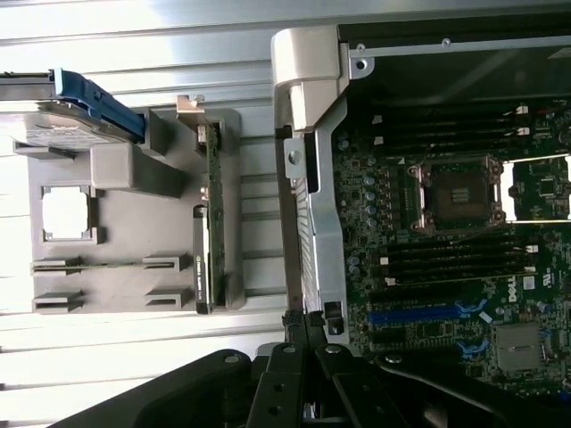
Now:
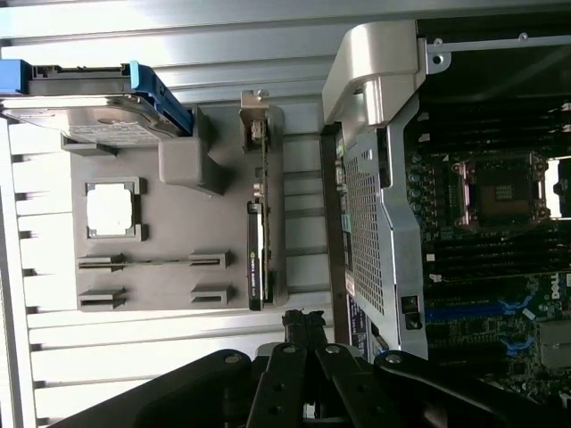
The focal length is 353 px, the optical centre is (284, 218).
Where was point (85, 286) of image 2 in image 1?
[42, 289]
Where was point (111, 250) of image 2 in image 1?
[69, 253]
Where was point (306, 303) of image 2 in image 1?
[264, 306]
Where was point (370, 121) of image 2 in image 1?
[296, 126]
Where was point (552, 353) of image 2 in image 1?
[508, 356]
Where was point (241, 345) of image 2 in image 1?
[198, 347]
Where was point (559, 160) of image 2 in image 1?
[514, 163]
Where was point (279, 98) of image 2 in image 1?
[237, 101]
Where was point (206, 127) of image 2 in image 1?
[162, 130]
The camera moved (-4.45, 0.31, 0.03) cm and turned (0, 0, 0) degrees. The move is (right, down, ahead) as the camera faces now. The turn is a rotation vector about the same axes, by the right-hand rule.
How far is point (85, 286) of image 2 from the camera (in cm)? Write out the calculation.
In image 1: (42, 289)
Lens distortion: small
Corrected for the turn = (42, 289) rotated by (0, 0, 0) degrees = (42, 289)
Parallax in x = 42 - 85 = -43 px
Pixels from centre = 42 - 284 = -242 px
Depth = (focal length × move right - pixels from centre × move ahead) / parallax = (353 × (-4.45) - (-242) × 0.03) / (-43) = (-1570.85 - (-7.26)) / (-43) = -1563.59 / (-43) = 36.4 cm
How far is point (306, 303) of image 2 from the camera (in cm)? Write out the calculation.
In image 1: (264, 306)
Lens distortion: small
Corrected for the turn = (264, 306) rotated by (0, 0, 0) degrees = (264, 306)
Parallax in x = 264 - 306 = -42 px
Pixels from centre = 264 - 284 = -20 px
Depth = (focal length × move right - pixels from centre × move ahead) / parallax = (353 × (-4.45) - (-20) × 0.03) / (-42) = (-1570.85 - (-0.6)) / (-42) = -1570.25 / (-42) = 37.4 cm
